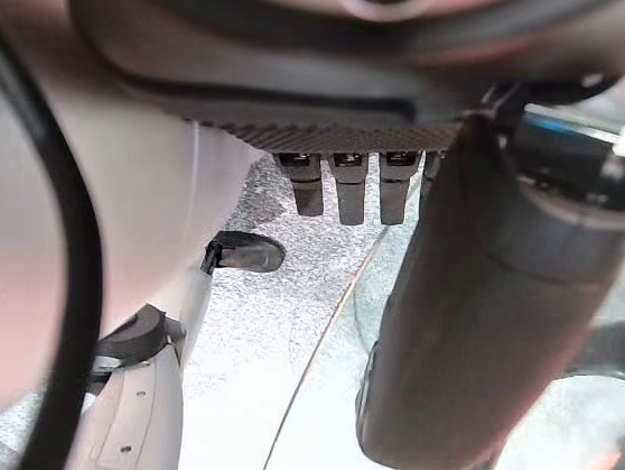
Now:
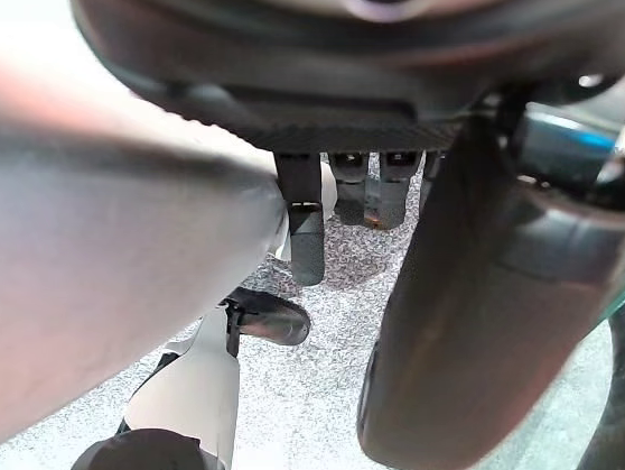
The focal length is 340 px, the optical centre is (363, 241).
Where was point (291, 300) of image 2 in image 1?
[263, 233]
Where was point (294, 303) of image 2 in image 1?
[265, 235]
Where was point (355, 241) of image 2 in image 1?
hidden
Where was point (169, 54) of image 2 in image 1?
on the gripper
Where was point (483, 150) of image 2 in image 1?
on the gripper
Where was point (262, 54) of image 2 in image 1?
on the gripper
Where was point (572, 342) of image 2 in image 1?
on the gripper
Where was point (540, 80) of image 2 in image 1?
on the gripper
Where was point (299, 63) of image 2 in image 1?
on the gripper
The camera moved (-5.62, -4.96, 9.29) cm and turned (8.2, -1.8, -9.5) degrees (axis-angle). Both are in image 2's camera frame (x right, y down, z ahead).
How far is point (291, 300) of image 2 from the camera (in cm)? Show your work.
Same point in image 1: (263, 233)
Lens distortion: small
Corrected for the turn = (263, 233) rotated by (-8.2, 1.8, 9.5) degrees = (273, 266)
Disparity in y = 266 − 300 = -34 px
Pixels from centre = 266 − 241 = 25 px
Depth = (focal length × move down − pixels from centre × move ahead) / disparity = (340 × (-4.96) − 25 × 9.29) / (-34) = (-1686.4 − 232.25) / (-34) = -1918.65 / (-34) = 56.4 cm
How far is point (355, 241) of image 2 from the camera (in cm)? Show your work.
Same point in image 1: hidden, so can't triangulate
Depth by eye ≈ 54.9 cm
